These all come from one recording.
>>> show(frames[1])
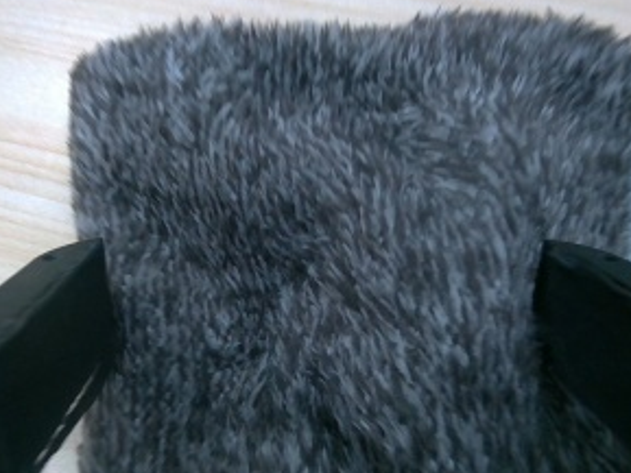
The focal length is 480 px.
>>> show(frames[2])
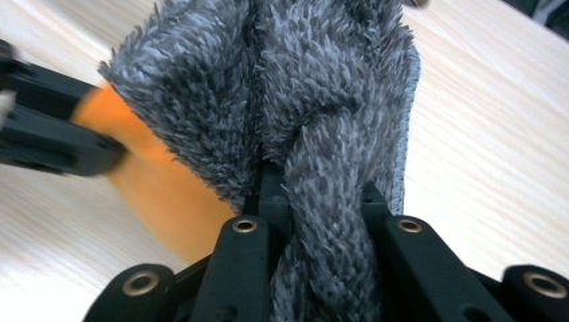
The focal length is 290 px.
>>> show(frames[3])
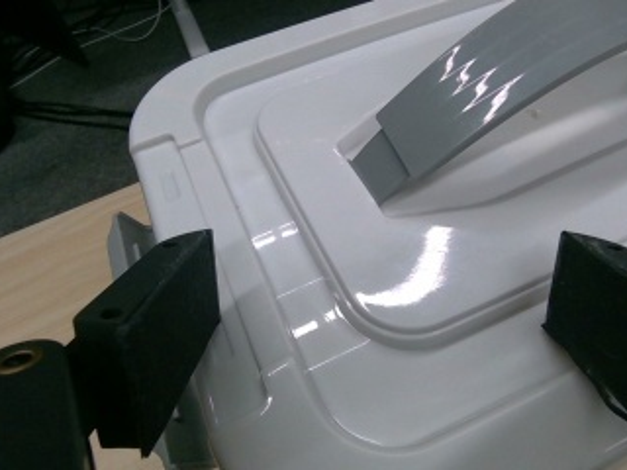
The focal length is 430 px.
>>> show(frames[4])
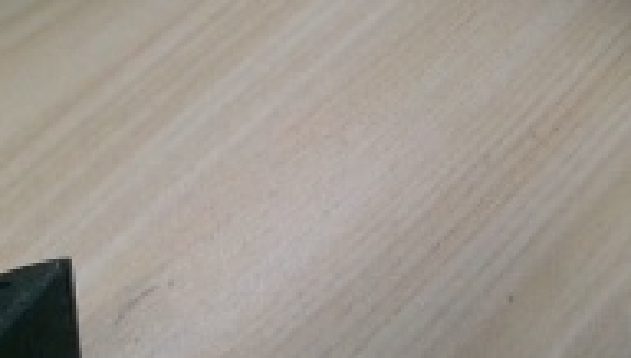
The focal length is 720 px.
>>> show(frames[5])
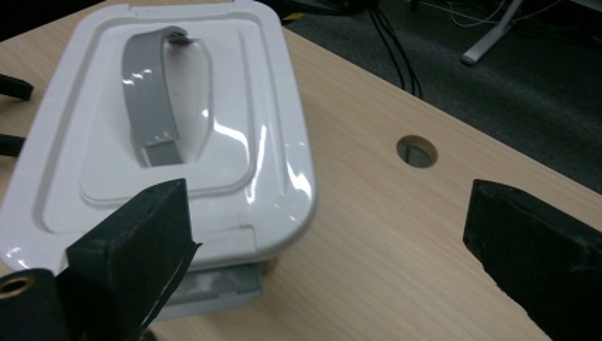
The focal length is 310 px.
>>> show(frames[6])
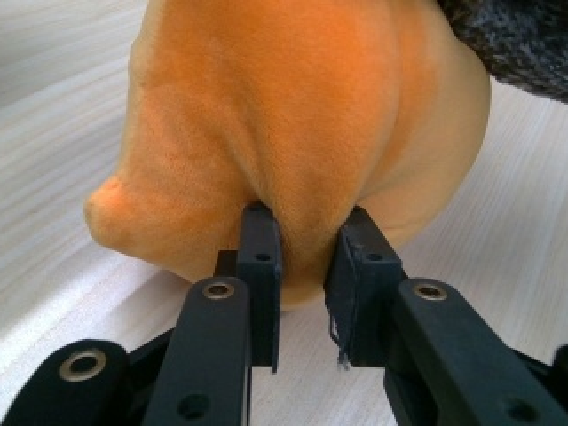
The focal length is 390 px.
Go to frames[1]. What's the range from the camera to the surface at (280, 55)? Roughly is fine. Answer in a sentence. The depth of the surface at (280, 55) is 11 cm.
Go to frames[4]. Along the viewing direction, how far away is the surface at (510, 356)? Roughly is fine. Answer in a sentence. Relative to the camera, the surface at (510, 356) sits at a depth of 12 cm.
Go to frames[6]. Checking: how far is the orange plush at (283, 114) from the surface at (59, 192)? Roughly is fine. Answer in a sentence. The straight-line distance between the orange plush at (283, 114) and the surface at (59, 192) is 12 cm.
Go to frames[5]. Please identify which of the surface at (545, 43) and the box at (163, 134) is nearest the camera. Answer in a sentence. Between the surface at (545, 43) and the box at (163, 134), the lens is nearest to the box at (163, 134).
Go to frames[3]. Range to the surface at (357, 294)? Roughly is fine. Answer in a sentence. The picture puts the surface at (357, 294) at a depth of 10 cm.
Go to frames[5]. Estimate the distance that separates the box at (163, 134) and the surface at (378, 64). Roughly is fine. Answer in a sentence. Going straight from the box at (163, 134) to the surface at (378, 64) covers 145 cm.
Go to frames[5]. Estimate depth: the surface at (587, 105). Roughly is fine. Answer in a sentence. The camera's distance to the surface at (587, 105) comes out to 139 cm.
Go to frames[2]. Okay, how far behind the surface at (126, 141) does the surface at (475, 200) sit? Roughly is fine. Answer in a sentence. The front-to-back separation from the surface at (126, 141) back to the surface at (475, 200) is 14 cm.
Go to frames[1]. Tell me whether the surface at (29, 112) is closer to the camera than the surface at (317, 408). no
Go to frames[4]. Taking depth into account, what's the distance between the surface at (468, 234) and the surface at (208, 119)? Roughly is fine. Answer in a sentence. The Euclidean distance from the surface at (468, 234) to the surface at (208, 119) measures 6 cm.
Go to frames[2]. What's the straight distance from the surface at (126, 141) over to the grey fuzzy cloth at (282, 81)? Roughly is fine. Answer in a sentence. The direct distance between the surface at (126, 141) and the grey fuzzy cloth at (282, 81) works out to 5 cm.
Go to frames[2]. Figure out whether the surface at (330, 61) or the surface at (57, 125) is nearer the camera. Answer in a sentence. Of the surface at (57, 125) and the surface at (330, 61), the one in front from the camera's view is the surface at (330, 61).
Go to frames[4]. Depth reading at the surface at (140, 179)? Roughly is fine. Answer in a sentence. From where the picture was taken, the surface at (140, 179) is about 14 cm away.
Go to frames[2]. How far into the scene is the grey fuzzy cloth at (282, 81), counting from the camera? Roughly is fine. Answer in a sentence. From where the picture was taken, the grey fuzzy cloth at (282, 81) is about 7 cm away.
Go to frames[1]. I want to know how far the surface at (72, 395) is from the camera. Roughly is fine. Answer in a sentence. Measured from the camera, the surface at (72, 395) is 7 cm away.
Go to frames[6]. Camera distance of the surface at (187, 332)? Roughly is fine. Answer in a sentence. In camera coordinates, the surface at (187, 332) has a depth of 6 cm.
